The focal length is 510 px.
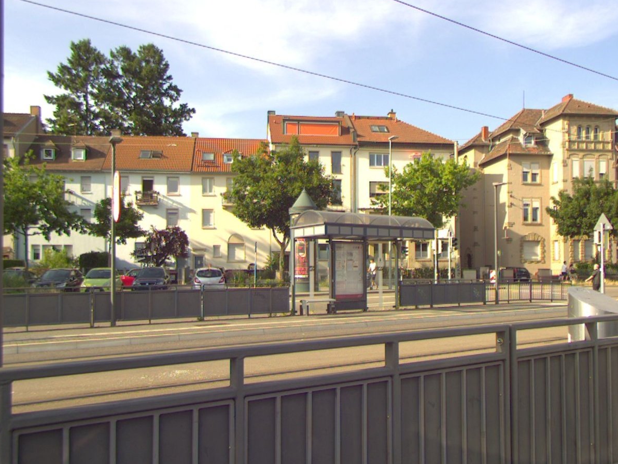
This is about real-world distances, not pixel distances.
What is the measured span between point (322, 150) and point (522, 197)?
20903 millimetres

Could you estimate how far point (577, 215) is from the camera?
43052 mm

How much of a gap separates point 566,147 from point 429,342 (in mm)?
48241

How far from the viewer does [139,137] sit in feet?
168

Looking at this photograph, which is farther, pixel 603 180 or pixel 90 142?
pixel 90 142

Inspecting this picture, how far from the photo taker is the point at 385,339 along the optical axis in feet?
34.7

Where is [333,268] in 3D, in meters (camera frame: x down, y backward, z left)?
(1.11, -16.33, -0.78)

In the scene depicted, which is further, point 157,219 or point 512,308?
point 157,219

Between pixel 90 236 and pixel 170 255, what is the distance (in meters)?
7.34

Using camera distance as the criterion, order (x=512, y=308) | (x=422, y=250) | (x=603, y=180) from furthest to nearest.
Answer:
(x=422, y=250) → (x=603, y=180) → (x=512, y=308)

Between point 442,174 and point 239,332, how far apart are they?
2983 cm

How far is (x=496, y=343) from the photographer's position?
9.85 metres

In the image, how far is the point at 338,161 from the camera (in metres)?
50.1

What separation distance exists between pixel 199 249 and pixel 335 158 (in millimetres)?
17224

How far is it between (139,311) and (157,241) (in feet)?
99.9

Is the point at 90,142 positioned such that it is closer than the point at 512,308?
No

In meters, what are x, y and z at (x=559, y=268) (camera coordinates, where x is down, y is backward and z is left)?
(3.04, -45.24, -21.77)

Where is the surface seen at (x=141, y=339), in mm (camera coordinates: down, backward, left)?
(2086, -10181, 3397)

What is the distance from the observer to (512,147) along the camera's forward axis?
52.4 metres

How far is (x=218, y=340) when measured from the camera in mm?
10479

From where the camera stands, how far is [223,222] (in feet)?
158

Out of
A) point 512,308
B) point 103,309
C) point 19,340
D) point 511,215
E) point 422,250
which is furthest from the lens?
point 511,215

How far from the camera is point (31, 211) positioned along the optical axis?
21.8m
